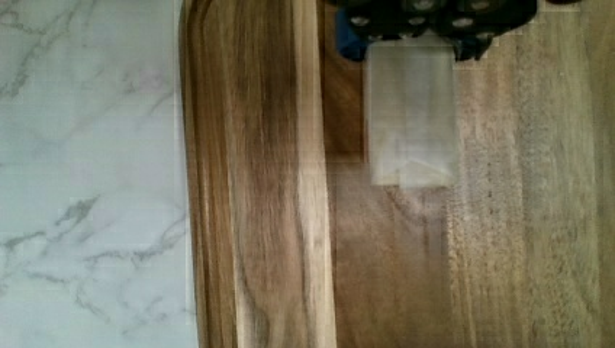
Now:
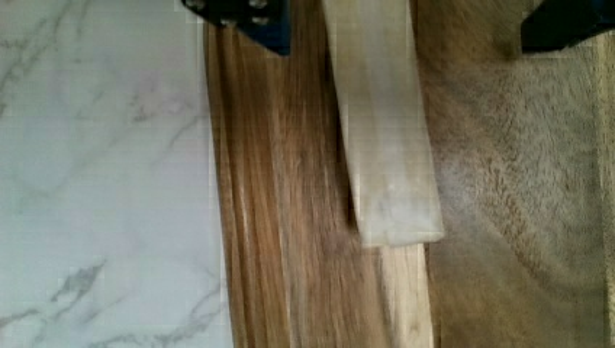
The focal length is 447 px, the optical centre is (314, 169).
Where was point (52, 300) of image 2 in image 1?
[56, 225]
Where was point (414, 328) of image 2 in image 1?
[318, 242]
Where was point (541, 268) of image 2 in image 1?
[403, 203]
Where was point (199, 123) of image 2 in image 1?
[173, 96]
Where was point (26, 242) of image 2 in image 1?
[38, 180]
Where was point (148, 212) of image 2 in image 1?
[133, 160]
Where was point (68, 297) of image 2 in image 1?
[69, 223]
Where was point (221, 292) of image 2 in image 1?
[186, 220]
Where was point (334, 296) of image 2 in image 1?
[264, 220]
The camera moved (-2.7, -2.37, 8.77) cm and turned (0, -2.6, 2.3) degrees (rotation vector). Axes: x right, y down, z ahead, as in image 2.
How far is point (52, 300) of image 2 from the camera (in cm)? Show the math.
Same point in image 1: (56, 225)
Lens distortion: small
Corrected for the turn = (56, 225) rotated by (0, 2.6, -2.3) degrees = (85, 233)
Disparity in y = 233 - 300 = -67 px
Pixels from centre = 233 - 169 = 64 px
Depth = (focal length * move down - pixels from centre * move ahead) / disparity = (447 * (-2.37) - 64 * 8.77) / (-67) = (-1059.39 - 561.28) / (-67) = -1620.67 / (-67) = 24.2 cm
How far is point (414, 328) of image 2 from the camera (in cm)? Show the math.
Same point in image 1: (318, 242)
Lens distortion: small
Corrected for the turn = (318, 242) rotated by (0, 2.6, -2.3) degrees = (341, 241)
Disparity in y = 241 - 328 = -87 px
Pixels from centre = 241 - 169 = 72 px
Depth = (focal length * move down - pixels from centre * move ahead) / disparity = (447 * (-2.37) - 72 * 8.77) / (-87) = (-1059.39 - 631.44) / (-87) = -1690.83 / (-87) = 19.4 cm
